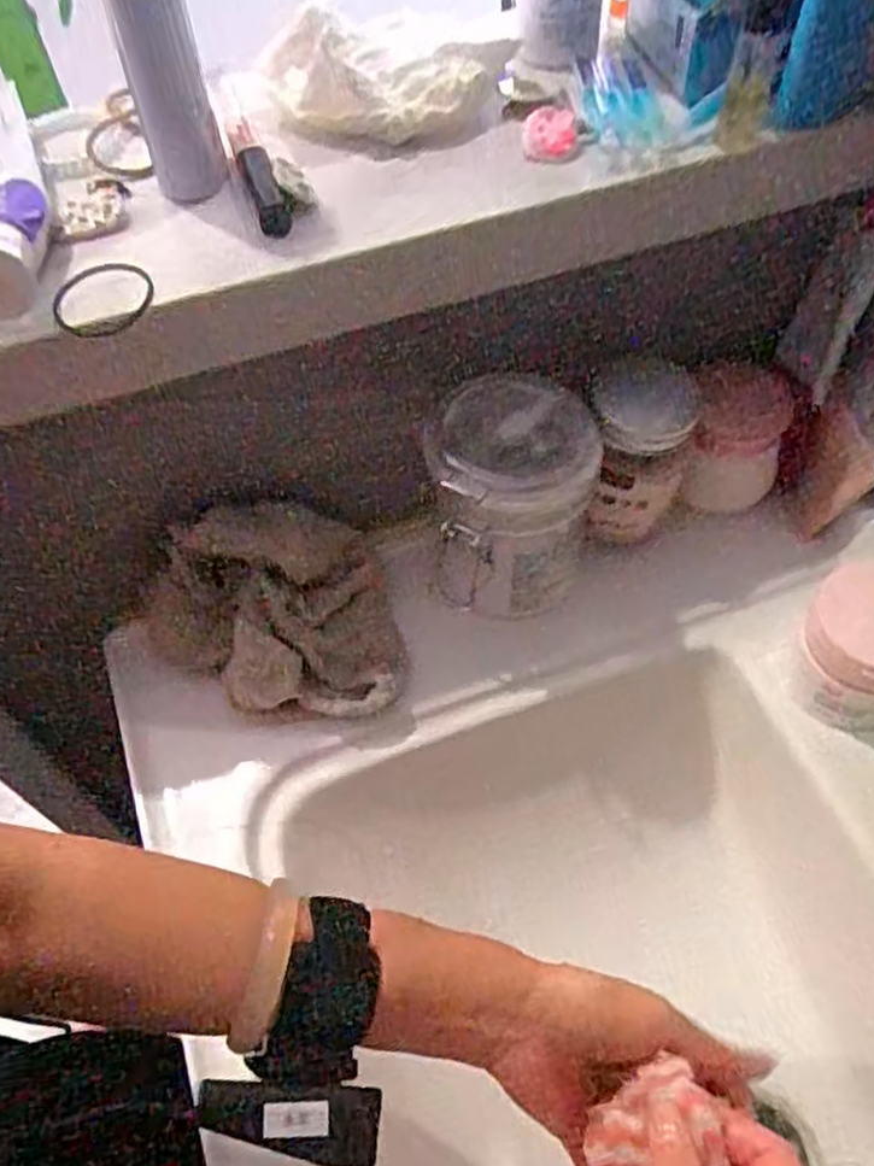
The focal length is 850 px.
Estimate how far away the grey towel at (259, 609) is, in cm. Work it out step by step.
Endpoints: (143, 625), (398, 625)
Real span ≈ 14.4 cm
Span in the image = 398 − 143 = 255 px
Depth = focal length × real span ÷ span in the image = 850 × 14.4 ÷ 255 = 48.0 cm
